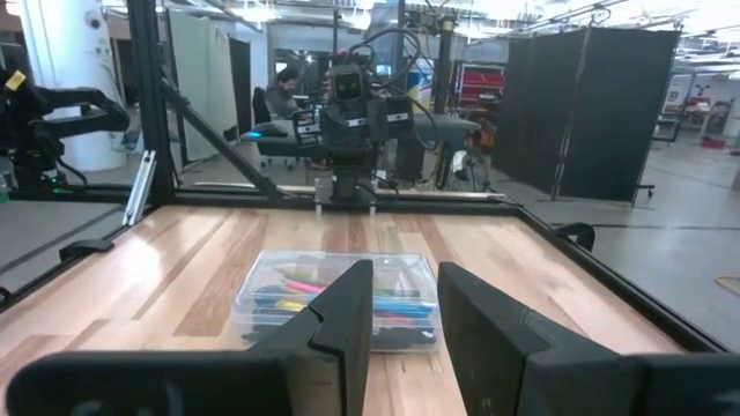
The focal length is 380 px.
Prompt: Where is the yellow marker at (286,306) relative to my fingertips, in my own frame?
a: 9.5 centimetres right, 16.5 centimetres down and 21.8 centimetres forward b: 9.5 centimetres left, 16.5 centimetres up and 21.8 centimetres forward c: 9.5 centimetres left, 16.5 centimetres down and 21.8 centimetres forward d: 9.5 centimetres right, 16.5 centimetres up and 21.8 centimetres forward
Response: c

